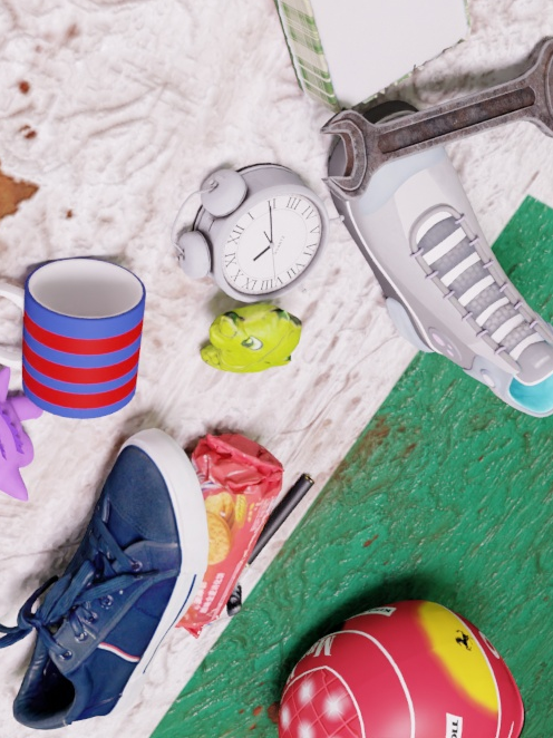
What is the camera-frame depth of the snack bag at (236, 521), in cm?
82.7
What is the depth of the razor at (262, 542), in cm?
91.6
